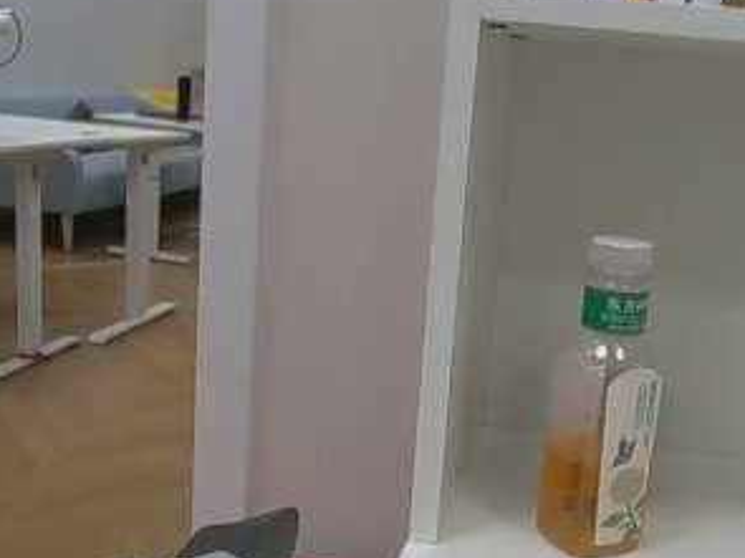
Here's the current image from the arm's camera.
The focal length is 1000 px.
how long the small juice bottle in real life
[A] 11.7cm [B] 20.4cm
Answer: B
Can I get the width of the small juice bottle?
[A] 16.4cm [B] 7.0cm [C] 25.2cm [D] 10.7cm
Answer: B
